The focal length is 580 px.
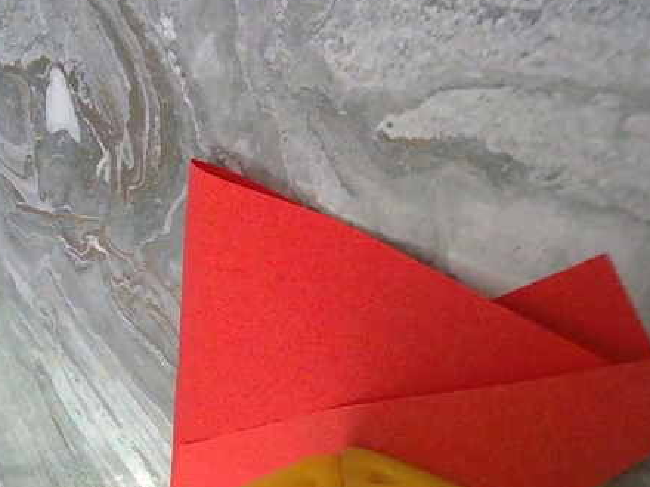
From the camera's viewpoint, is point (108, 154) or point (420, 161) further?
point (108, 154)

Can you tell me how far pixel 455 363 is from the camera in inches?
2.93

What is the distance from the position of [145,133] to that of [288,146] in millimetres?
46

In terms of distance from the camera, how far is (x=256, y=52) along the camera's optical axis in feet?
0.31

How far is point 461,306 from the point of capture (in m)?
0.07

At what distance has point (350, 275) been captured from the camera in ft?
0.28

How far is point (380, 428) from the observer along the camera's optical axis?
0.276 ft

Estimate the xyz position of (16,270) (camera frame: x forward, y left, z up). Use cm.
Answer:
(20.4, 10.8, -1.0)

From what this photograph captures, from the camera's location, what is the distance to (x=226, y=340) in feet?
0.36

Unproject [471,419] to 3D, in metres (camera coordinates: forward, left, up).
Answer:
(0.073, -0.019, -0.023)

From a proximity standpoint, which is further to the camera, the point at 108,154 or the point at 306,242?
the point at 108,154

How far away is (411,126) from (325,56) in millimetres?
18

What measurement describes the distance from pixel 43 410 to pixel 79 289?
0.07m

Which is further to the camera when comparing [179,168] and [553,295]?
[179,168]

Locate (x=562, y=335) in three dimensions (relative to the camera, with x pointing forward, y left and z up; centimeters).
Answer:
(6.5, -2.7, -1.1)

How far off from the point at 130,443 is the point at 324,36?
0.410 feet

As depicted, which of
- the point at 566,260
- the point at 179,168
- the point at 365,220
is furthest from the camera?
the point at 179,168

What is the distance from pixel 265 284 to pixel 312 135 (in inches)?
1.06

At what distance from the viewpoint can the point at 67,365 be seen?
0.601 feet

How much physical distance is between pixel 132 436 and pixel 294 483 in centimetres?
9.3

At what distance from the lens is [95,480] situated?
183mm

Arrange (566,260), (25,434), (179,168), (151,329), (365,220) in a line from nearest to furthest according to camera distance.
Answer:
(566,260), (365,220), (179,168), (151,329), (25,434)

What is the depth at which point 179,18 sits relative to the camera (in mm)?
109
